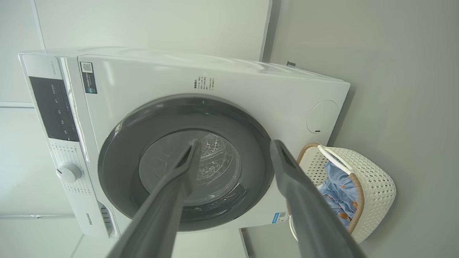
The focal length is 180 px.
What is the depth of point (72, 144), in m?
0.408
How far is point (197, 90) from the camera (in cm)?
41.6
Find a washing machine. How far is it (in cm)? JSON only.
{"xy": [128, 101], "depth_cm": 39.3}
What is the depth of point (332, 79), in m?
0.481
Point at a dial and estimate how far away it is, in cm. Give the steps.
Pixel: (69, 172)
Edge pixels: (62, 164), (75, 180)
Span in the image = sqrt((75 - 62)^2 + (180 - 164)^2) = 21 px
Real span: about 5.1 cm
Depth = focal length * real span / span in the image = 180 * 5.1 / 21 = 43.7 cm
